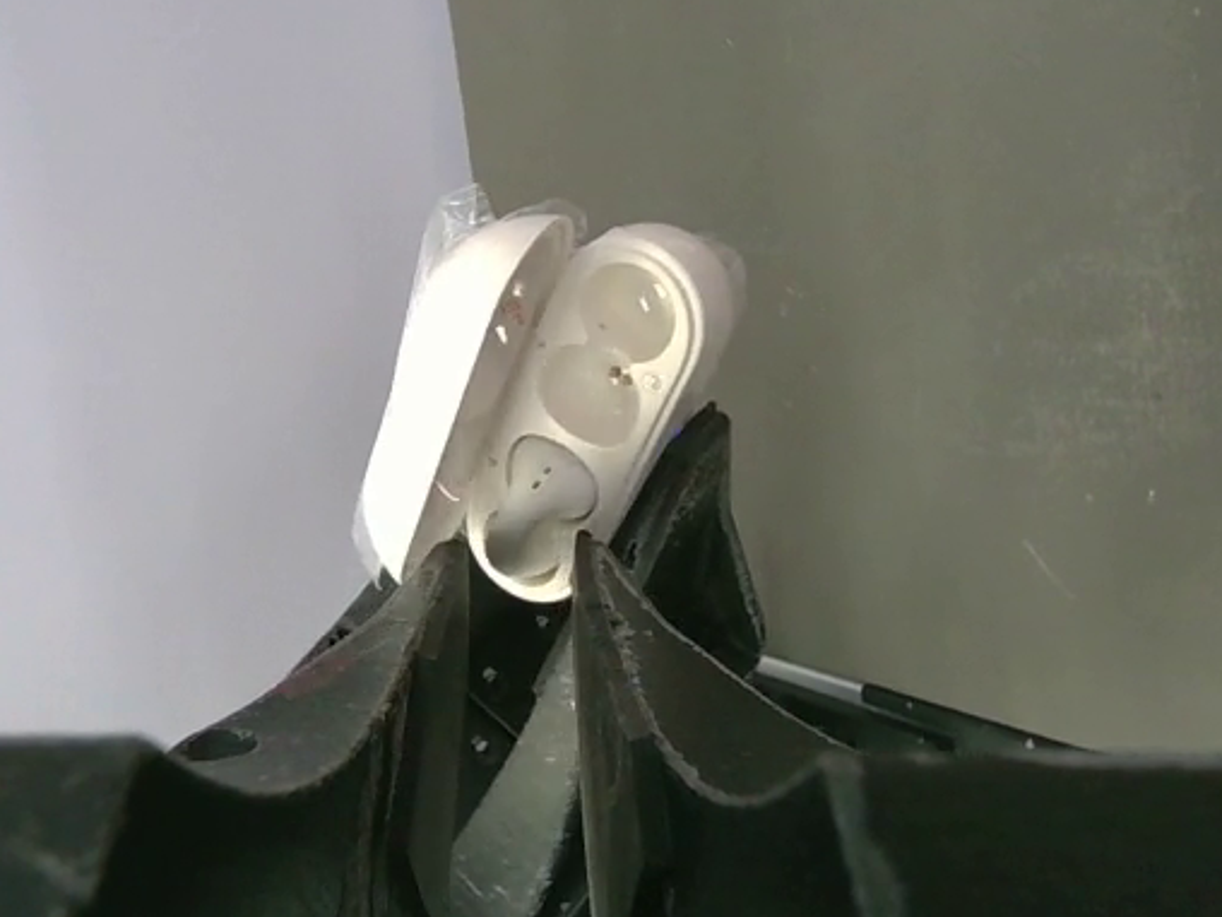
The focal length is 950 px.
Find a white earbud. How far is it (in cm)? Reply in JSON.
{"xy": [549, 494], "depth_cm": 14.6}
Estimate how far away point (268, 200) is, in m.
0.635
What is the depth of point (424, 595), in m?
0.116
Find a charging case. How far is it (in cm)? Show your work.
Location: (585, 350)
Edge pixels: (397, 365), (666, 438)
Span in pixels = √((666 − 397)² + (438 − 365)²) = 279 px
Physical span ≈ 4.0 cm
Depth = focal length × physical span / span in pixels = 950 × 4.0 / 279 = 13.6 cm
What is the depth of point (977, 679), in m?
0.391
